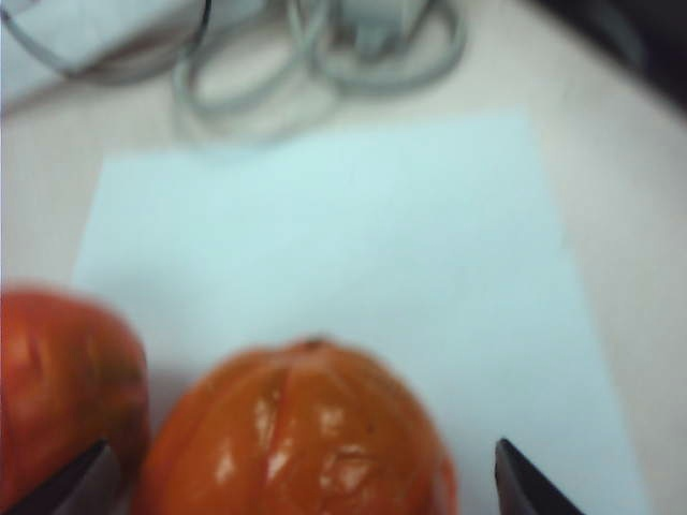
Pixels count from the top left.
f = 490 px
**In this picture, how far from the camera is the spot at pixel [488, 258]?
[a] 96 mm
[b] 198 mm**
b

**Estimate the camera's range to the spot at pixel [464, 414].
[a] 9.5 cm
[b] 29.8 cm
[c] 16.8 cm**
c

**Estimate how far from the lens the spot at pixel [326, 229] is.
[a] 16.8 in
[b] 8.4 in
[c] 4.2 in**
b

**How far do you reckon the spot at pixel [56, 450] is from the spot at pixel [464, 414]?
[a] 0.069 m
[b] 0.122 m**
b

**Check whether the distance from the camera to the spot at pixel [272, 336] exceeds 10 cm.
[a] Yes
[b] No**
a

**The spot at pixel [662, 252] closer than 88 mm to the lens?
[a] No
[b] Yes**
a

